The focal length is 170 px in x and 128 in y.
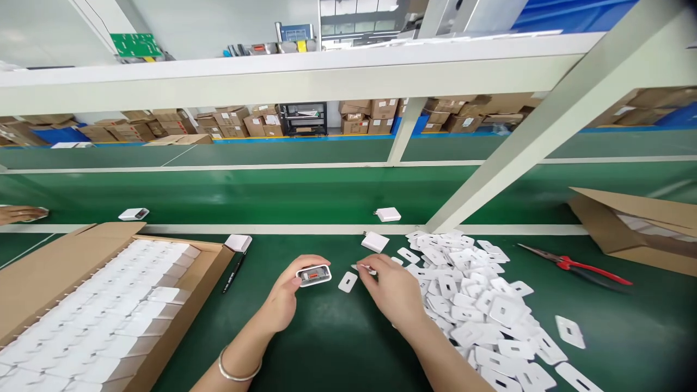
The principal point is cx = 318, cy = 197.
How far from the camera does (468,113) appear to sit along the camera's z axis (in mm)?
2803

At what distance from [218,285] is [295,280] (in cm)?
25.4

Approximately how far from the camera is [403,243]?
17.66 inches

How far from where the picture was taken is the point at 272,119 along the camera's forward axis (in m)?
2.892

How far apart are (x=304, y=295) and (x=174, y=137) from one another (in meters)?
1.804

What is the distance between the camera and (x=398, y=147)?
702 millimetres

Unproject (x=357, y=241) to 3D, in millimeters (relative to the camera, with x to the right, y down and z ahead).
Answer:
(103, 157, 462)

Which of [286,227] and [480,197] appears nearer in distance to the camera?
[480,197]

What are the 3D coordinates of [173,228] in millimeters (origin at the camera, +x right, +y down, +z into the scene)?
(-460, 133, 547)

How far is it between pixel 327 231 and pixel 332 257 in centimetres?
9.6

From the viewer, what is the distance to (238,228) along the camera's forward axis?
0.528m

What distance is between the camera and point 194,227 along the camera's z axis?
545 millimetres

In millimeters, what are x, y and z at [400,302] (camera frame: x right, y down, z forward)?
(120, 203, 252)

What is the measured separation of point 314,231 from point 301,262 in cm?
22.2

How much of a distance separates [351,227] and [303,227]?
0.476ft

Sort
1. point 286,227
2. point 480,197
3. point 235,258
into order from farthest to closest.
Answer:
point 286,227, point 235,258, point 480,197

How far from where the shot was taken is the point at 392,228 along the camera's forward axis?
0.489 meters

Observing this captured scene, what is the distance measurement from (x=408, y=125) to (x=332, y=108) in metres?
2.672

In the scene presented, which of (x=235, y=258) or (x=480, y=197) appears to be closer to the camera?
(x=480, y=197)

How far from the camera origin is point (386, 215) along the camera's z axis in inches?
19.89

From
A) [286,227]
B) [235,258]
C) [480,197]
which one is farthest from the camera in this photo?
[286,227]

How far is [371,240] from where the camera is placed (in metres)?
0.433
